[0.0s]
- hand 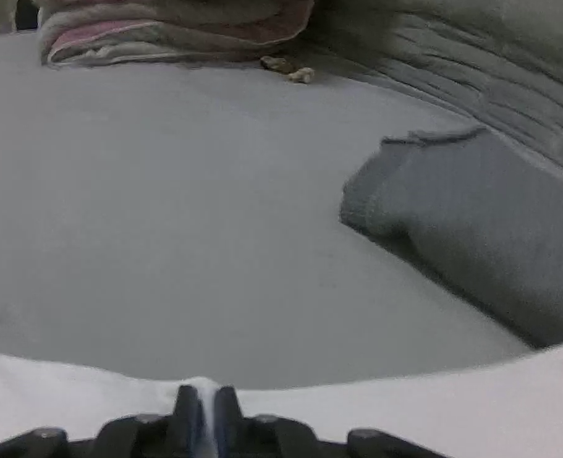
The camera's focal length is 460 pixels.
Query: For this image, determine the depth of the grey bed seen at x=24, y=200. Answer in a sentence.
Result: The depth of the grey bed seen at x=24, y=200 is 0.250 m.
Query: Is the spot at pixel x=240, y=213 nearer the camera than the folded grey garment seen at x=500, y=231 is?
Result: Nope.
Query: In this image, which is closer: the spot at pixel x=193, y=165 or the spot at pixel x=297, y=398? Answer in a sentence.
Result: The nearer to the camera, of the spot at pixel x=193, y=165 and the spot at pixel x=297, y=398, is the spot at pixel x=297, y=398.
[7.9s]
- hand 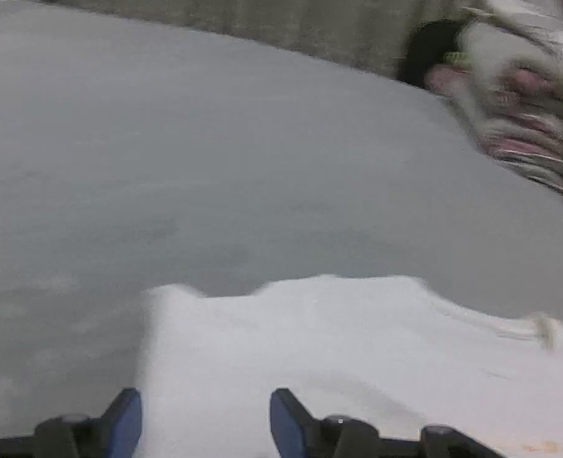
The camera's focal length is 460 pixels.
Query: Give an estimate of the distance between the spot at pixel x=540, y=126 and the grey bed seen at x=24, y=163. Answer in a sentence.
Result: Going straight from the spot at pixel x=540, y=126 to the grey bed seen at x=24, y=163 covers 0.952 m.
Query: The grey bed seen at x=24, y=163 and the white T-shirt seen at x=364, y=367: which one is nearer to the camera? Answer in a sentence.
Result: Between the white T-shirt seen at x=364, y=367 and the grey bed seen at x=24, y=163, the nearer to the camera turns out to be the white T-shirt.
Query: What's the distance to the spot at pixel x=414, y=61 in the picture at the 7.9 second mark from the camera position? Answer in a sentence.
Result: The distance from the camera to the spot at pixel x=414, y=61 in the picture at the 7.9 second mark is 1.779 m.
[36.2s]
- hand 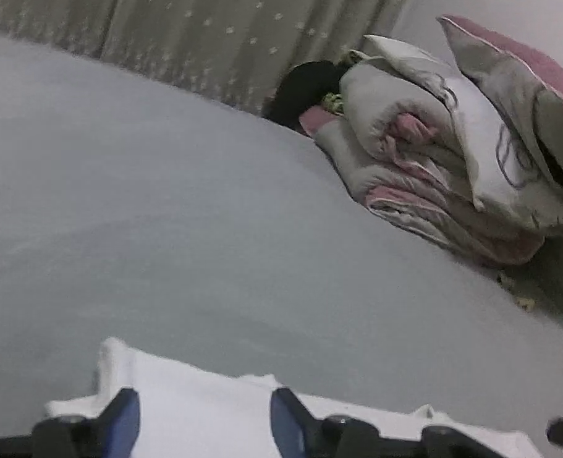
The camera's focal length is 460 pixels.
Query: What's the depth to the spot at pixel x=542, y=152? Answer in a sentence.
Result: The distance between the camera and the spot at pixel x=542, y=152 comes out to 0.820 m.
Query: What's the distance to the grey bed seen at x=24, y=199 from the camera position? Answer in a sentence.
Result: Relative to the camera, the grey bed seen at x=24, y=199 sits at a depth of 0.328 m.
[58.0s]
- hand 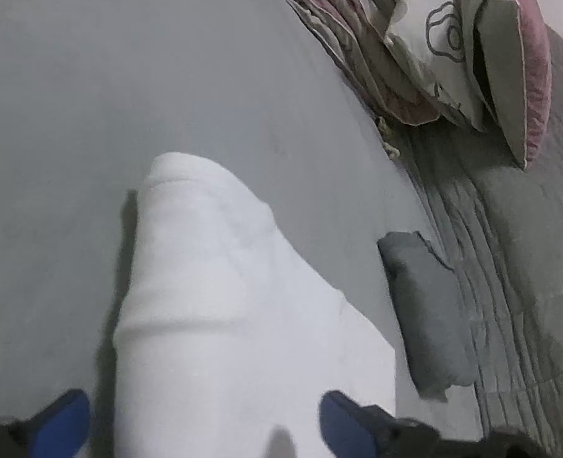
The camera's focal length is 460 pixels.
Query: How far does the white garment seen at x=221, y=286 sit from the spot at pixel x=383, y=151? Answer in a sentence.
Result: The Euclidean distance from the spot at pixel x=383, y=151 to the white garment seen at x=221, y=286 measures 0.757 m.
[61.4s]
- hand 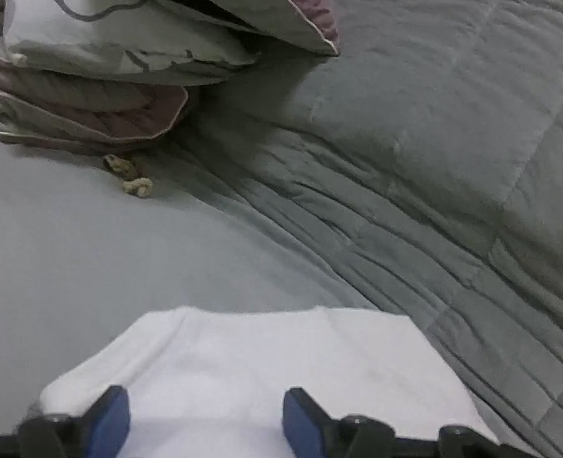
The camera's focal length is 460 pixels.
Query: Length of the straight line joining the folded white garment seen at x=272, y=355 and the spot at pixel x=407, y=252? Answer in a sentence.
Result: The spot at pixel x=407, y=252 lies at a distance from the folded white garment seen at x=272, y=355 of about 0.315 m.
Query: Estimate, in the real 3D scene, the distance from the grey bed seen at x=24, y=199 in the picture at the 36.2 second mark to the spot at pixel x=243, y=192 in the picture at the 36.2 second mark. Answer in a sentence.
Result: The real-world distance between the grey bed seen at x=24, y=199 in the picture at the 36.2 second mark and the spot at pixel x=243, y=192 in the picture at the 36.2 second mark is approximately 0.317 m.
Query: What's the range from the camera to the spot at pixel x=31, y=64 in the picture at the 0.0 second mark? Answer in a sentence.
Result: Along the camera's viewing axis, the spot at pixel x=31, y=64 in the picture at the 0.0 second mark is 0.633 m out.
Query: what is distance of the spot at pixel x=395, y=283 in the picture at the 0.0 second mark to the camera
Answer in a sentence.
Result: The depth of the spot at pixel x=395, y=283 in the picture at the 0.0 second mark is 0.243 m.
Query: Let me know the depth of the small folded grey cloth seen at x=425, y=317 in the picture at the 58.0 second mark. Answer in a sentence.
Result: The range from the camera to the small folded grey cloth seen at x=425, y=317 in the picture at the 58.0 second mark is 0.495 m.
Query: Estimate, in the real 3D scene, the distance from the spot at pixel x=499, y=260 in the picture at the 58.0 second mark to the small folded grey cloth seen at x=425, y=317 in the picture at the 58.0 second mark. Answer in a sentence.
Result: The estimated distance from the small folded grey cloth seen at x=425, y=317 in the picture at the 58.0 second mark to the spot at pixel x=499, y=260 in the picture at the 58.0 second mark is 0.429 m.
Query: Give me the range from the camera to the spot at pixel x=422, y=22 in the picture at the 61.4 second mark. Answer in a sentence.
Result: From the lens, the spot at pixel x=422, y=22 in the picture at the 61.4 second mark is about 0.548 m away.
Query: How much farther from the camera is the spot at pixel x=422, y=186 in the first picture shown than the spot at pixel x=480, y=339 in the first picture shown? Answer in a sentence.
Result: Relative to the spot at pixel x=480, y=339 in the first picture shown, the spot at pixel x=422, y=186 in the first picture shown is further back by 0.052 m.
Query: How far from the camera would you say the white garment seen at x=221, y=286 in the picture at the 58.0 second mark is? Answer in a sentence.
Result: As far as I can tell, the white garment seen at x=221, y=286 in the picture at the 58.0 second mark is 0.162 m from the camera.
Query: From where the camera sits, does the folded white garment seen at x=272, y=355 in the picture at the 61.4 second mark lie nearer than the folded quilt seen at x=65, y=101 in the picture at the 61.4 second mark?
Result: Yep.
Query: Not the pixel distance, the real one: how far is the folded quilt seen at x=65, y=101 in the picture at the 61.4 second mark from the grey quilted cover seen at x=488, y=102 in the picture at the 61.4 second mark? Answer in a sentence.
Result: The distance of the folded quilt seen at x=65, y=101 in the picture at the 61.4 second mark from the grey quilted cover seen at x=488, y=102 in the picture at the 61.4 second mark is about 0.516 m.
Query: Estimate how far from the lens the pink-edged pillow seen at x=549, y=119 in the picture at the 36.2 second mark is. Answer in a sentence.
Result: From where the picture was taken, the pink-edged pillow seen at x=549, y=119 in the picture at the 36.2 second mark is about 0.729 m away.
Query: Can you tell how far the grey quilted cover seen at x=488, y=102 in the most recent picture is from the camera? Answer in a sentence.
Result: As far as I can tell, the grey quilted cover seen at x=488, y=102 in the most recent picture is 0.459 m from the camera.
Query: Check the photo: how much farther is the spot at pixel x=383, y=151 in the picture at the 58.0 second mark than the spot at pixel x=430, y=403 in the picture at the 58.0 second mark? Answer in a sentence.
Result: Seen from the camera, the spot at pixel x=383, y=151 in the picture at the 58.0 second mark lies further off than the spot at pixel x=430, y=403 in the picture at the 58.0 second mark by about 0.360 m.
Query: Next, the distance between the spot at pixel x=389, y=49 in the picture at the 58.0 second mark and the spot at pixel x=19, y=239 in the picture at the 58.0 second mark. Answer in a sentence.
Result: In the real scene, the spot at pixel x=389, y=49 in the picture at the 58.0 second mark and the spot at pixel x=19, y=239 in the picture at the 58.0 second mark are separated by 0.834 m, point to point.
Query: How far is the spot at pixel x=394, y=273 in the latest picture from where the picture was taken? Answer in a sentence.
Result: Seen from the camera, the spot at pixel x=394, y=273 in the latest picture lies at a depth of 0.474 m.
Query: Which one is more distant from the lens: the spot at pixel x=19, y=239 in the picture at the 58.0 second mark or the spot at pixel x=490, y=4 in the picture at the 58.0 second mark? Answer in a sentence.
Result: Measured from the camera, the farther of the spot at pixel x=19, y=239 in the picture at the 58.0 second mark and the spot at pixel x=490, y=4 in the picture at the 58.0 second mark is the spot at pixel x=490, y=4 in the picture at the 58.0 second mark.
